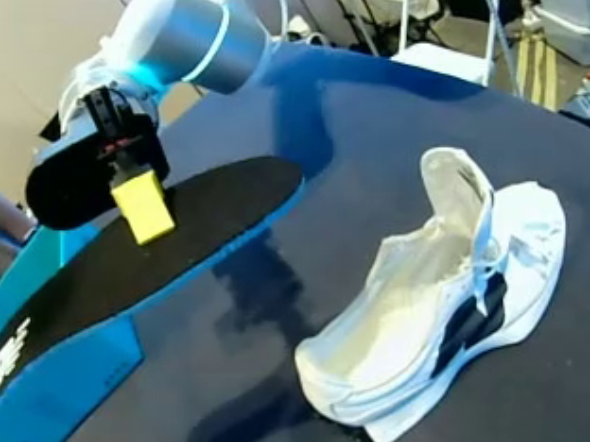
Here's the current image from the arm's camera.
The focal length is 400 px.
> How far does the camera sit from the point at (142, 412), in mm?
About 448 mm from the camera.
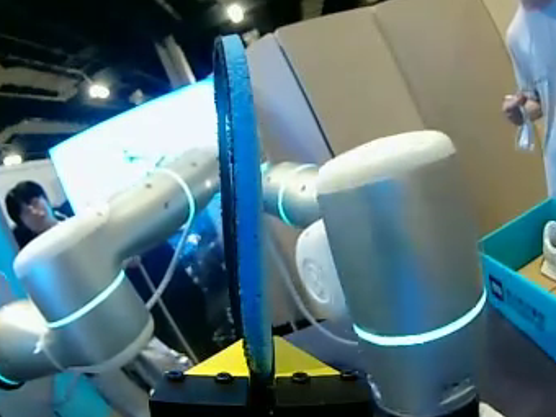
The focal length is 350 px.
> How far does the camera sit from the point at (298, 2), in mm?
About 4177 mm from the camera.
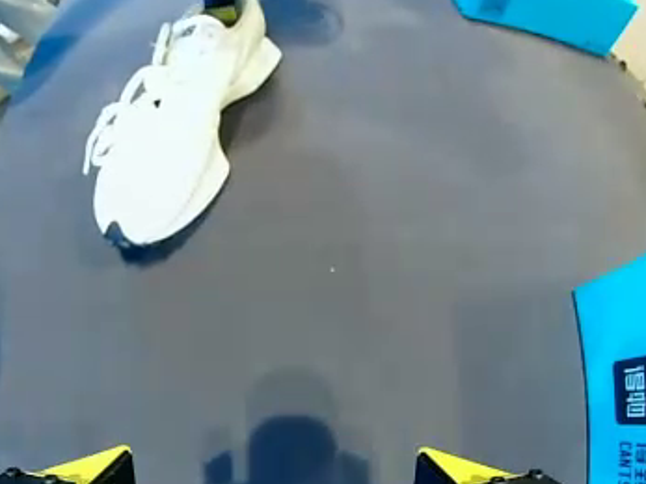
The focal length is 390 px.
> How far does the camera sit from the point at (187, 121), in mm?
About 309 mm from the camera.
